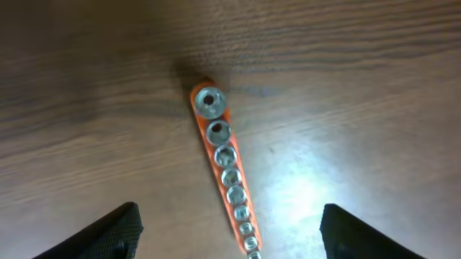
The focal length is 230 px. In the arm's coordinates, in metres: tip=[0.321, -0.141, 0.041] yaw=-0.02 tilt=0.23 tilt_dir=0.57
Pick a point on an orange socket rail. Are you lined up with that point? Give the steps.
Orange socket rail: at (238, 160)
Spot straight below the gripper: (215, 170)
Error right in the picture ~ 0.016 m
Error up in the picture ~ 0.000 m
Picture right, in the arm's axes = (cos(yaw), sin(yaw)) = (cos(-0.02), sin(-0.02)) = (1.000, -0.020)
Picture up, in the arm's axes = (-sin(yaw), cos(yaw)) = (0.020, 1.000)
Move = error right * picture right + error up * picture up = 0.016 * (1.000, -0.020) + 0.000 * (0.020, 1.000) = (0.016, 0.000) m
New position = tip + move = (0.321, -0.141) + (0.016, 0.000) = (0.337, -0.141) m
Length of the move = sqrt(0.016**2 + 0.000**2) = 0.016 m
Lined up (within 0.02 m)? 0.016 < 0.02, so yes
